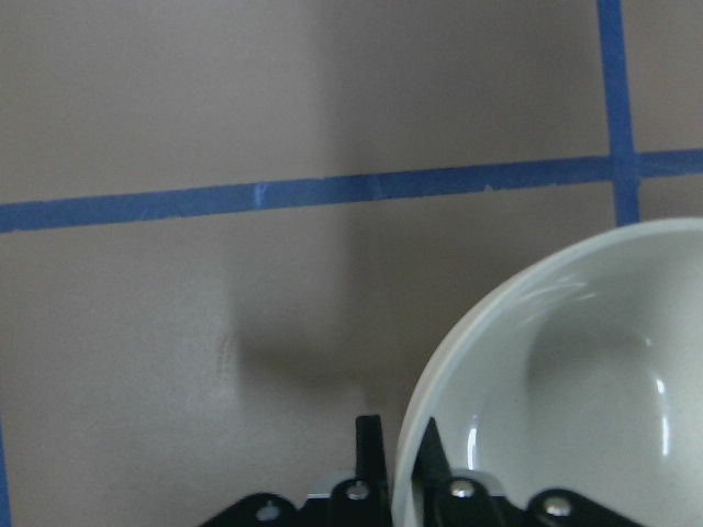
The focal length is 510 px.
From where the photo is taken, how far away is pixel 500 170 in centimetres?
19.3

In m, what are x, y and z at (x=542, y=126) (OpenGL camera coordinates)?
(0.068, 0.051, -0.193)

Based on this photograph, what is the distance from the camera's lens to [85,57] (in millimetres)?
176

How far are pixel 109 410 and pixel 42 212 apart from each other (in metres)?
0.073

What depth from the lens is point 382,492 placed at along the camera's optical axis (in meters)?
0.112

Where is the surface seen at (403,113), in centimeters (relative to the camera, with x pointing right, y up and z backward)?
(1.6, 5.4, -18.8)

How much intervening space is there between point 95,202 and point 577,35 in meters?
0.186

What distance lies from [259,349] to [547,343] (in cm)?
10.5

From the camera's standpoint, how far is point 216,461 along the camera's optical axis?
18.8 centimetres

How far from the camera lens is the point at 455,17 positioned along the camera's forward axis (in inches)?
7.39

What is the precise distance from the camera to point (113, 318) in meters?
0.182

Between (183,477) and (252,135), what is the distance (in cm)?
12.6

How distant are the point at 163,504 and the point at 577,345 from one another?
0.162m

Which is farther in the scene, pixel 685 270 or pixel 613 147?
pixel 613 147

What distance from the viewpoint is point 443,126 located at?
7.45 inches

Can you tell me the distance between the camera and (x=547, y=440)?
18.9 cm

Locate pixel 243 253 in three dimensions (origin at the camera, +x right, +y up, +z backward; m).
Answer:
(-0.042, 0.003, -0.184)

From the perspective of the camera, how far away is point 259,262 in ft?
0.607

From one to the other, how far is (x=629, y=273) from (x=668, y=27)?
0.324ft
